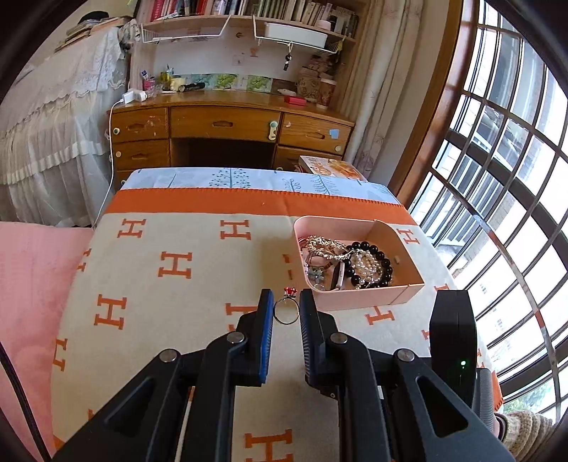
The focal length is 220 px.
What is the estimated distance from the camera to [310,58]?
3.277 ft

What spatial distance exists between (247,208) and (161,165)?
81.5 cm

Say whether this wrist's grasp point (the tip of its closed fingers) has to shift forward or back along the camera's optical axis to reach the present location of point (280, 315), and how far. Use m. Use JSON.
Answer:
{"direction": "forward", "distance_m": 0.117}

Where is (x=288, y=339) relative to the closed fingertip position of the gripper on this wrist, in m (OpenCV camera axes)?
(0.006, 0.075, 0.096)

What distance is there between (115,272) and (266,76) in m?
1.392

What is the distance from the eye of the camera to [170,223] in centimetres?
31.5

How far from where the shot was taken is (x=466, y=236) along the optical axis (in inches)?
55.21

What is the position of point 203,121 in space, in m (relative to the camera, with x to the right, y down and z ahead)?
(-0.344, -0.521, 0.802)

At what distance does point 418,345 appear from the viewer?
0.779 feet

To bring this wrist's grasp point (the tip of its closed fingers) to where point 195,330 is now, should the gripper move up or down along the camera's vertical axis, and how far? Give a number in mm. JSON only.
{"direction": "down", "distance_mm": 63}

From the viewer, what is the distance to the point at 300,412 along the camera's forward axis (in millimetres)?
169

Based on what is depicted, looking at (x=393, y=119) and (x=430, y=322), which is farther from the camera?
(x=393, y=119)

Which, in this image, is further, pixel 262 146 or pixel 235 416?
pixel 262 146

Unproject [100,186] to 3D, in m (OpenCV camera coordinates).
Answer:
(-0.966, -0.293, 0.828)

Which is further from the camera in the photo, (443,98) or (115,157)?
(115,157)

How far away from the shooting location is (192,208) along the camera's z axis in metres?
0.349

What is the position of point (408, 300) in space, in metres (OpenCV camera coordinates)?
(0.190, 0.090, 0.284)

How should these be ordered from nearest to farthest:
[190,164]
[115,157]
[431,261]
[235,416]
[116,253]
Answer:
1. [235,416]
2. [116,253]
3. [431,261]
4. [115,157]
5. [190,164]

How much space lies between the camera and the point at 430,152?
70.6 centimetres

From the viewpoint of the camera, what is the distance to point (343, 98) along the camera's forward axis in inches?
37.69

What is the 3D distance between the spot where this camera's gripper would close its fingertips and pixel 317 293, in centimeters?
10.5

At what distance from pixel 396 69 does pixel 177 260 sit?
107.8 cm

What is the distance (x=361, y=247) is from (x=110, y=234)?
0.410 meters

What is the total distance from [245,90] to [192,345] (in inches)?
56.44

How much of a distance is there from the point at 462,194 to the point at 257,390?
0.862m

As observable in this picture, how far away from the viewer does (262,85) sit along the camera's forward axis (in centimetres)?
113.5

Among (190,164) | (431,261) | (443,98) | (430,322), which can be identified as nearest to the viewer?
(430,322)
